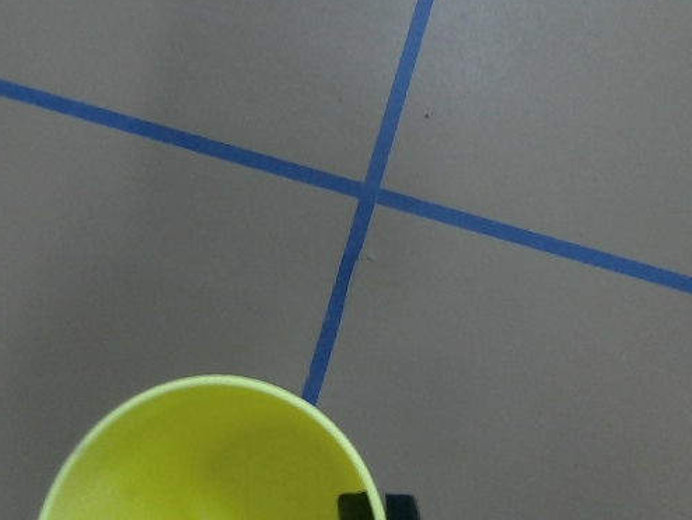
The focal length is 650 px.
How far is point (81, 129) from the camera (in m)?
0.391
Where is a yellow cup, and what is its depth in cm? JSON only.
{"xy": [208, 446], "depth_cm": 21.5}
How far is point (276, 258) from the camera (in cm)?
38.7
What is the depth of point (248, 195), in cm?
39.2
